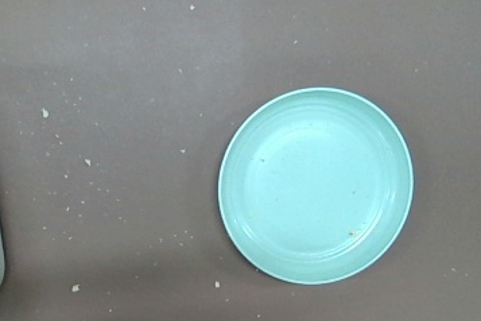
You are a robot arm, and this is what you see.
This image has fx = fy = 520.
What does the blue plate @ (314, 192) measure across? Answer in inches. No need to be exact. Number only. 8
